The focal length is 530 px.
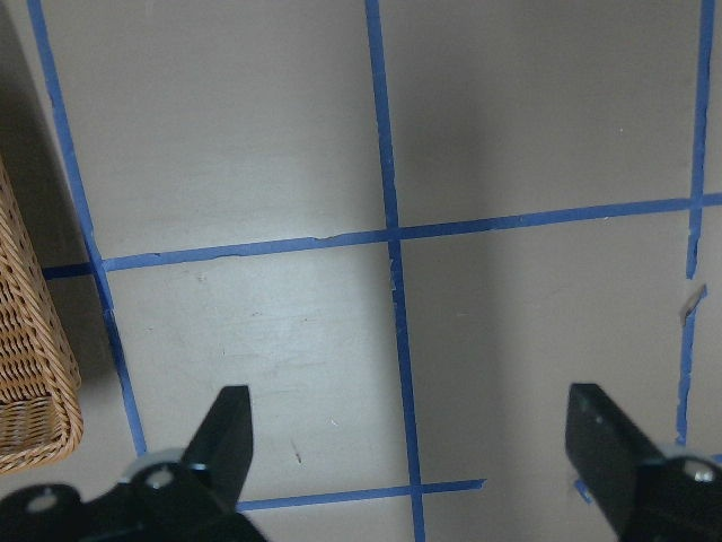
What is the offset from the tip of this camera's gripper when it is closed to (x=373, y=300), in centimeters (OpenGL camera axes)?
(-0.8, 1.3, -27.2)

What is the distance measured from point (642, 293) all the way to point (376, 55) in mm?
284

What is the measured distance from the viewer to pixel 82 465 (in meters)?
0.47

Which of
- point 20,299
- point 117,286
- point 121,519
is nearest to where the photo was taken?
point 121,519

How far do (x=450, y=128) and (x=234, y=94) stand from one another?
162mm

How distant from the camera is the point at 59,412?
15.15 inches

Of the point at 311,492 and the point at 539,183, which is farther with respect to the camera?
the point at 311,492

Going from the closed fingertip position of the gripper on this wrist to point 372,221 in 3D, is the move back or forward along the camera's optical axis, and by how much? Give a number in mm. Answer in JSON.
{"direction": "forward", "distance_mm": 255}

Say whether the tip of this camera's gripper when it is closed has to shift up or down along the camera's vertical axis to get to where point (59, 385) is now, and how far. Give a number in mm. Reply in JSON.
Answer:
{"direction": "down", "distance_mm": 45}

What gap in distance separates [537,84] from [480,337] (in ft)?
0.66

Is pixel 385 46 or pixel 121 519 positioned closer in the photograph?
pixel 121 519

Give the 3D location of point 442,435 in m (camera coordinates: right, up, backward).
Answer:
(0.064, -0.147, -0.466)

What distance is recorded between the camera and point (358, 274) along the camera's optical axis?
1.396ft

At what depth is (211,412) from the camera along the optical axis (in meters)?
0.13

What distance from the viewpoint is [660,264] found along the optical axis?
426 mm

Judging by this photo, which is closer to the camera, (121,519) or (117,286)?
(121,519)

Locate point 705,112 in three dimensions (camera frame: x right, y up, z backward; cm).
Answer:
(25.2, 11.8, -39.5)

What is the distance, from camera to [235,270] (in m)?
0.42

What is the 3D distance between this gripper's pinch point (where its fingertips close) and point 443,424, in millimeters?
323

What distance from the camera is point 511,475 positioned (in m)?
0.48

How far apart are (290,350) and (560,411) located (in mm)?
240

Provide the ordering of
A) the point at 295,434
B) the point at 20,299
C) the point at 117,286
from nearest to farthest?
the point at 20,299 < the point at 117,286 < the point at 295,434

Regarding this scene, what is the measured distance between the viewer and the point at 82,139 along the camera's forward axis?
39.4cm

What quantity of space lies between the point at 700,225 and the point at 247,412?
1.348 ft

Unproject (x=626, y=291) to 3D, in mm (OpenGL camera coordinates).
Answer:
(210, -19, -432)

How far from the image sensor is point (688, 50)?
383 millimetres

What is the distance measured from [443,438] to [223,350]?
8.12 inches
